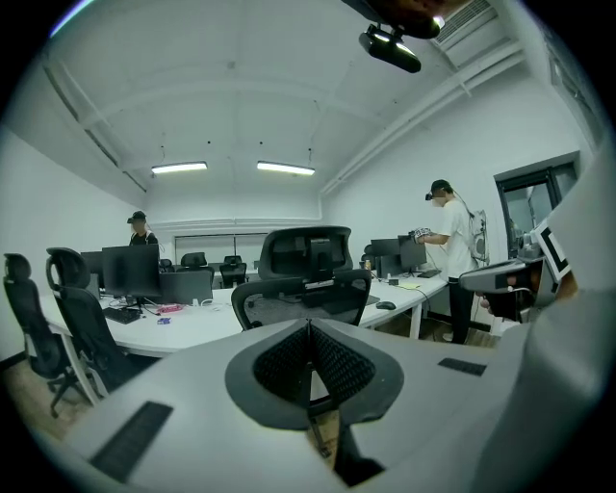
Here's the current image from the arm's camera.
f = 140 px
- depth reading for the chair at (306, 282) (metres): 0.40
- depth reading for the spot at pixel (269, 121) (metres): 2.14
- depth reading for the spot at pixel (257, 233) (metres): 4.18
- depth reading for the spot at pixel (263, 185) (metres): 3.92
- depth reading for the spot at pixel (426, 165) (metres): 1.69
- depth reading for the spot at pixel (289, 274) (metres): 0.44
- the chair at (306, 282) / the spot at pixel (215, 124) distance (metres): 3.28
- sensor-to-spot at pixel (215, 124) distance (metres): 1.92
